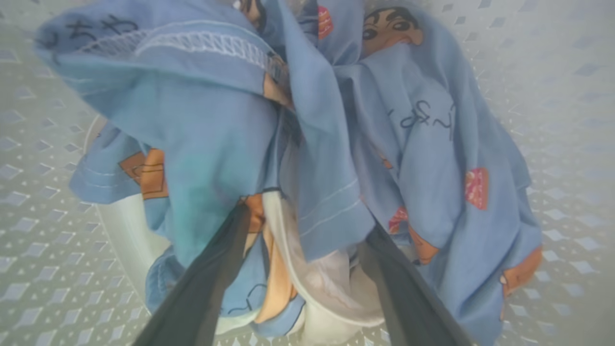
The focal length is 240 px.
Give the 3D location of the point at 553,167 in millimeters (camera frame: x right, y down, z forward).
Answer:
(145, 1, 130)

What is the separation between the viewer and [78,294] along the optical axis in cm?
11.4

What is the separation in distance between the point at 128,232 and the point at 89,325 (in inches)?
2.10

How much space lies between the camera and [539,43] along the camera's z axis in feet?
0.368

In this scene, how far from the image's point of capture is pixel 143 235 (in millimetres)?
158

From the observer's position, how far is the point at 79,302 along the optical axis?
11.3 centimetres

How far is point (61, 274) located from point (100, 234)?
0.028 metres

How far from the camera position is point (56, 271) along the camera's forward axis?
0.107 meters

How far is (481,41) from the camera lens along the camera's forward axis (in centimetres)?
13.0

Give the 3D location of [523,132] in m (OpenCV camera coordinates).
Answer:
(0.135, -0.021, 0.140)

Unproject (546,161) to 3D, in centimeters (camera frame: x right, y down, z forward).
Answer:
(14.3, -0.3, 13.3)

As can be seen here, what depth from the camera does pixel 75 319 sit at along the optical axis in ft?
0.355

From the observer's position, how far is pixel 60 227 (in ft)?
0.368

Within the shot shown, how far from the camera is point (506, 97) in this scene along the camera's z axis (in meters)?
0.140
